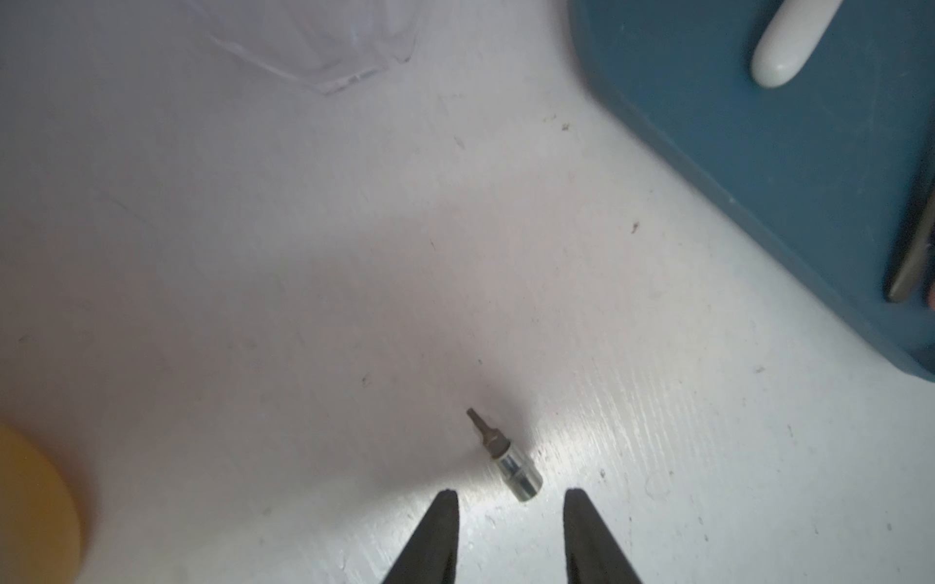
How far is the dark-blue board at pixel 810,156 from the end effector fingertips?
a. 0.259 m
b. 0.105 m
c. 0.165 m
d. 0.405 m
c. 0.165 m
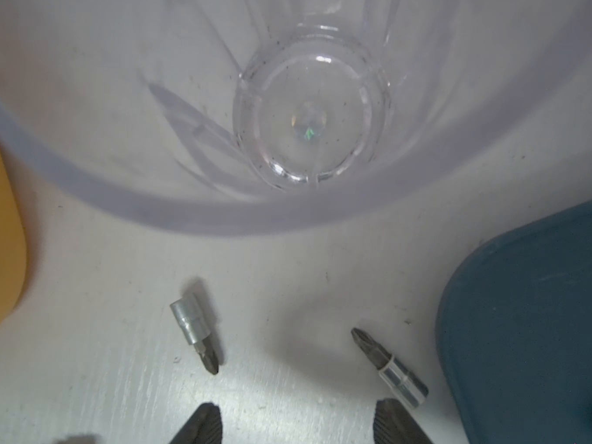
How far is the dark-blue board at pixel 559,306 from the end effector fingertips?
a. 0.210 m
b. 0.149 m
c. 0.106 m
c. 0.106 m
